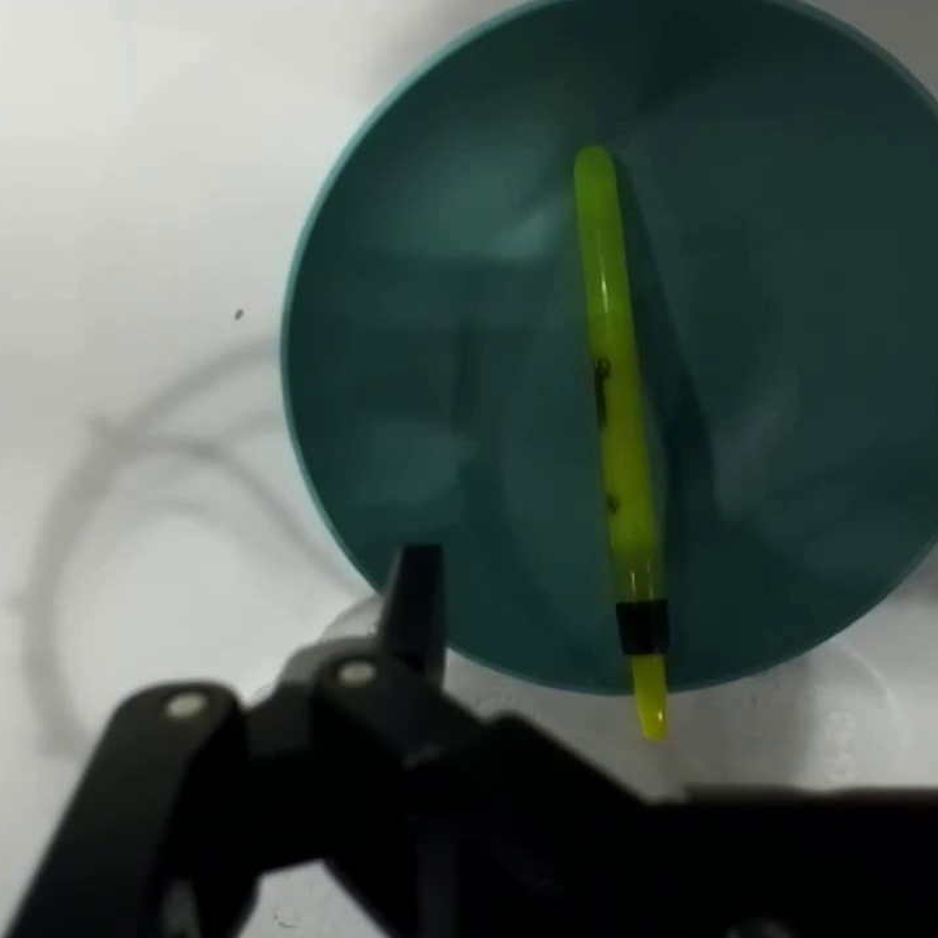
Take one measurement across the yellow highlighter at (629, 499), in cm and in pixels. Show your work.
True span ≈ 16.8 cm
Opposite edges: (594, 146), (654, 739)
Span in the image = √((654 - 594)² + (739 - 146)²) = 596 px
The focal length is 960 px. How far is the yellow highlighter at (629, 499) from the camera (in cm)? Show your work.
Distance from the camera = focal length · true span / span in the image = 960 · 16.8 / 596 = 27.1 cm
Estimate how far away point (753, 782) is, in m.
0.348
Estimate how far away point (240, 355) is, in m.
0.278
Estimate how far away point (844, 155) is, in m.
0.239
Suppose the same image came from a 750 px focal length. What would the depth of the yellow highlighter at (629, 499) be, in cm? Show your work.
Distance from the camera = focal length · true span / span in the image = 750 · 16.8 / 596 = 21.1 cm
